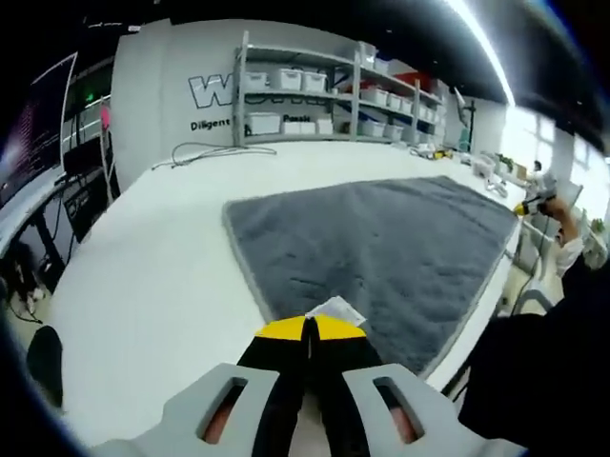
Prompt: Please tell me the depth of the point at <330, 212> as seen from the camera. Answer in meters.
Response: Estimated at 0.299 m.

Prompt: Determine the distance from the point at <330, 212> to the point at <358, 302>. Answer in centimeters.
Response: That's roughly 16.7 cm.

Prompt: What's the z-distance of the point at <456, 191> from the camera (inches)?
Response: That's 17.7 in.

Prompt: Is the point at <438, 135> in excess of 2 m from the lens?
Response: yes

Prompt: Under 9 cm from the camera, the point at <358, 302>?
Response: no

